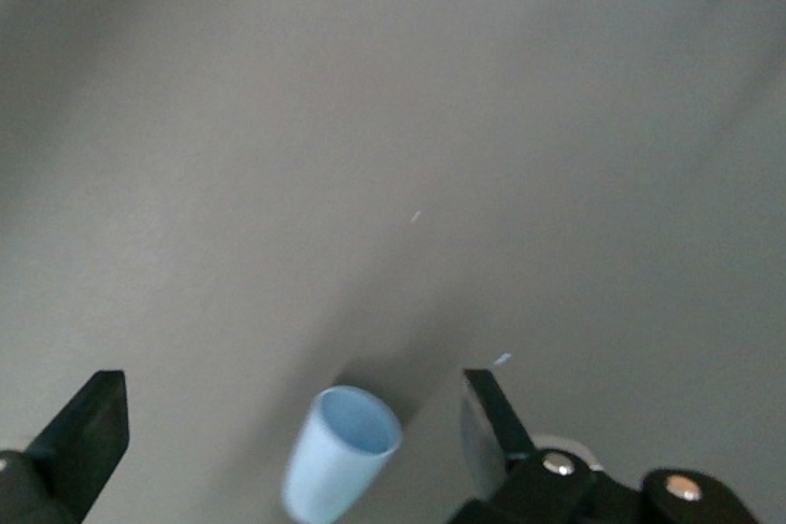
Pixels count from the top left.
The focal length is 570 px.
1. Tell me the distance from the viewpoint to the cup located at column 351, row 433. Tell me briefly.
Maybe 51.8 cm.
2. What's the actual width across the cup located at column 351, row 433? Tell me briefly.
Around 7.5 cm across.
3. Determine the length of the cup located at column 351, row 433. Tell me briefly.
That's around 13.9 cm.
